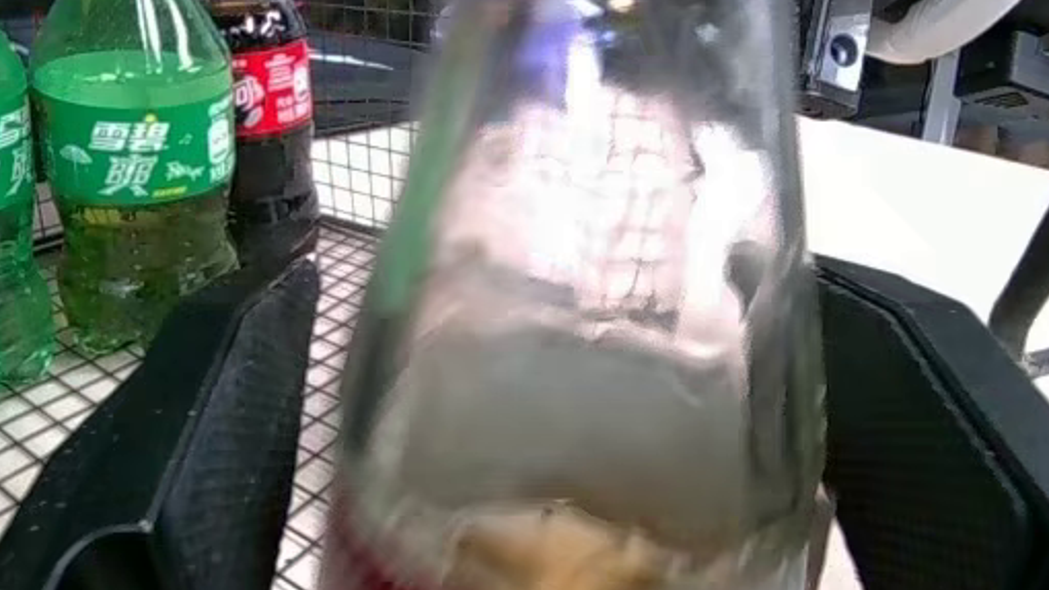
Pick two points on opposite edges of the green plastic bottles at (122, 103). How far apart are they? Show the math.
True size: about 6.0 cm
Edges: (41, 116), (234, 87)
Size in the image = sqrt((234 - 41)^2 + (116 - 87)^2) = 195 px
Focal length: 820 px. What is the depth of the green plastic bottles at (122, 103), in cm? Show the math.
Depth = focal length * true size / size in the image = 820 * 6.0 / 195 = 25.2 cm
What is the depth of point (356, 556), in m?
0.070
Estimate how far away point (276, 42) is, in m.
0.318
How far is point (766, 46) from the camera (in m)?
0.071
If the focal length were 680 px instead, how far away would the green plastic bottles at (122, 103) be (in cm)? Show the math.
Depth = focal length * true size / size in the image = 680 * 6.0 / 195 = 20.9 cm
